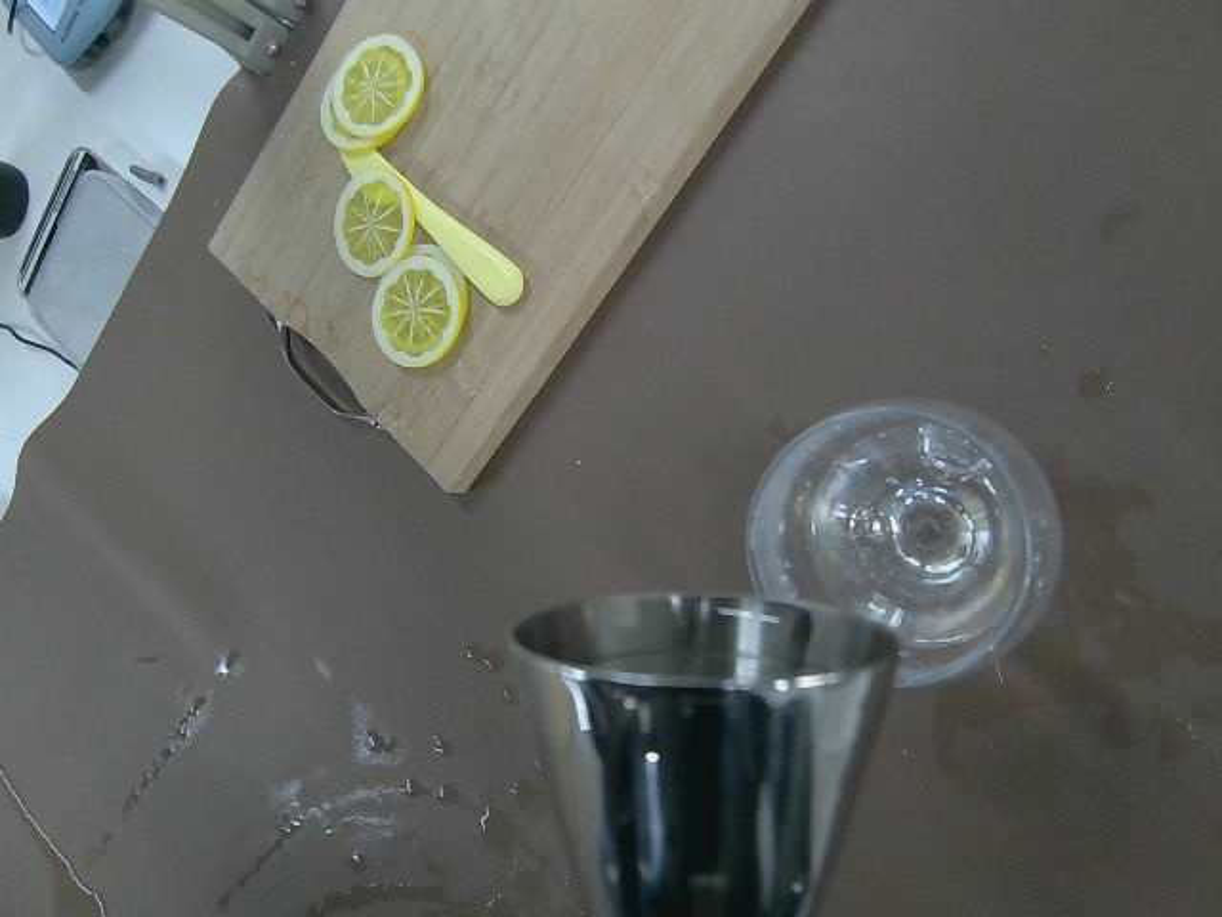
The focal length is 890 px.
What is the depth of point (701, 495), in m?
0.43
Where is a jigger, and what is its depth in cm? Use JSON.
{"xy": [707, 725], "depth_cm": 17.5}
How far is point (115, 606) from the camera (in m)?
0.60
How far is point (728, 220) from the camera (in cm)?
42.5
